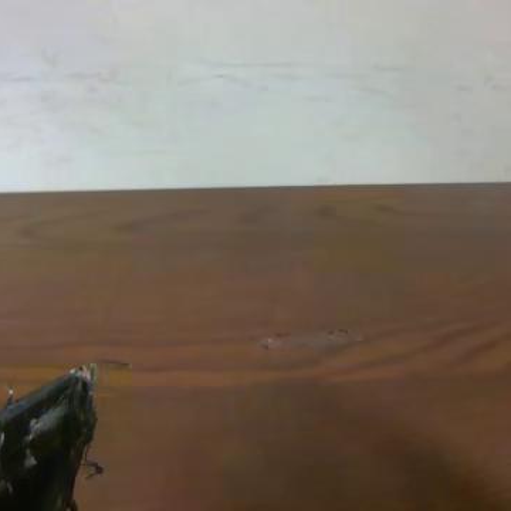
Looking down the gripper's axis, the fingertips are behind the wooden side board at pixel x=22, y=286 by 298 mm.
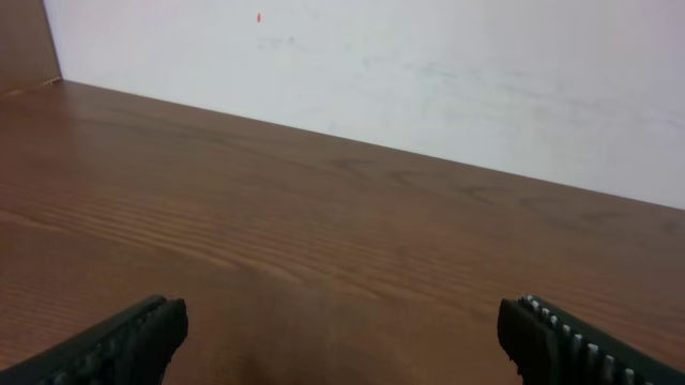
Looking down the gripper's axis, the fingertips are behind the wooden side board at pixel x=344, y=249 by 249 mm.
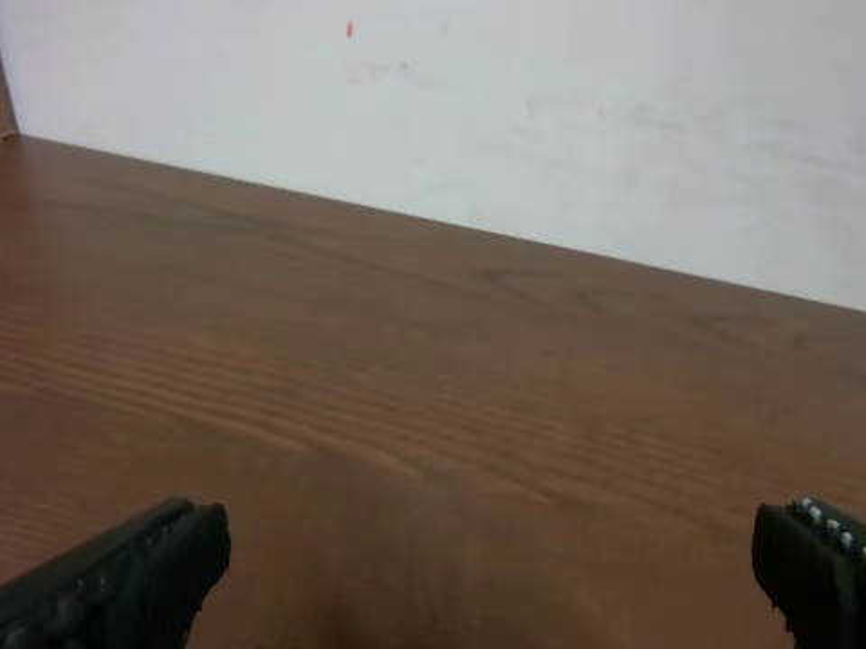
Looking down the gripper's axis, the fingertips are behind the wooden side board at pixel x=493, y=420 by 249 mm.
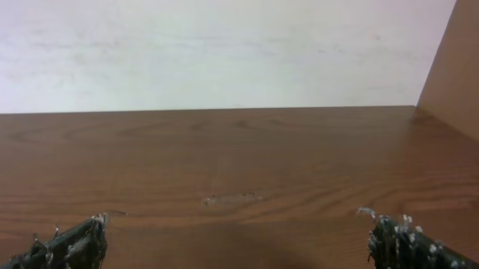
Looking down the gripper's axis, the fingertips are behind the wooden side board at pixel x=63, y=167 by 298 mm.
